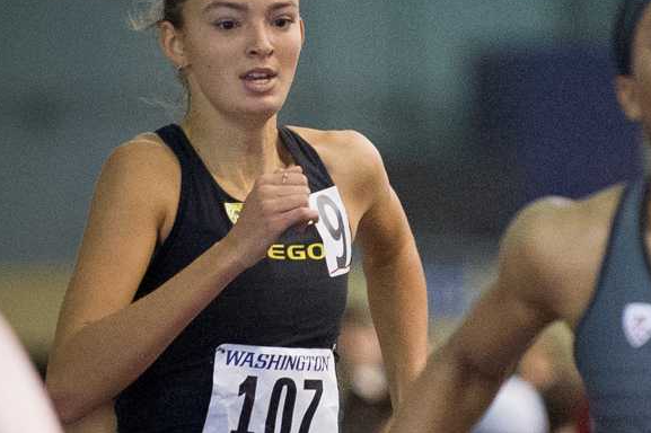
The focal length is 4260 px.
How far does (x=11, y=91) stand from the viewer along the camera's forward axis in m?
28.6

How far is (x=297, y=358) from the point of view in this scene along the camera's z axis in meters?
8.29

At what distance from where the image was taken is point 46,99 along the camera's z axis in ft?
94.1

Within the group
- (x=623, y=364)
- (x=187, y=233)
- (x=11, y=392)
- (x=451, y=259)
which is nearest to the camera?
(x=11, y=392)

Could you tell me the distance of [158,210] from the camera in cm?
821

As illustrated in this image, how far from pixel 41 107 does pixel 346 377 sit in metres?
15.0

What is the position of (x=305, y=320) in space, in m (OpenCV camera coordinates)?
(-0.04, 0.20, 8.31)

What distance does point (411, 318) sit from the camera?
361 inches

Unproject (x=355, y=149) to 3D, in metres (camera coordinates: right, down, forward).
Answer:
(0.06, -0.14, 8.90)

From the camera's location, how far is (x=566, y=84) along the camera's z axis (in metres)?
25.3

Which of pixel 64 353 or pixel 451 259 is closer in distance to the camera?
pixel 64 353

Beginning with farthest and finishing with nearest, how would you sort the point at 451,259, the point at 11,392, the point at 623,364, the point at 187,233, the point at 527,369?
1. the point at 451,259
2. the point at 527,369
3. the point at 187,233
4. the point at 623,364
5. the point at 11,392

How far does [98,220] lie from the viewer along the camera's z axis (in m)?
8.16

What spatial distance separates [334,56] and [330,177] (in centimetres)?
2066

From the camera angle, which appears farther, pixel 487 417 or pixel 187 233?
pixel 487 417

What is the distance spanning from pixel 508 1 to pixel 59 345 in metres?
21.7

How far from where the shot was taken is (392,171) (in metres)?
28.7

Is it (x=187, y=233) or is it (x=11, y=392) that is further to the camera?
(x=187, y=233)

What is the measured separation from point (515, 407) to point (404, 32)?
49.1ft

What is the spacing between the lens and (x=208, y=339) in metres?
8.23

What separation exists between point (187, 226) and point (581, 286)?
1.39 metres

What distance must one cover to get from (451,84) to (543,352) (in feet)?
34.1

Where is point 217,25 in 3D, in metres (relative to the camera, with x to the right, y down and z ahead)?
(-0.22, -0.38, 8.49)
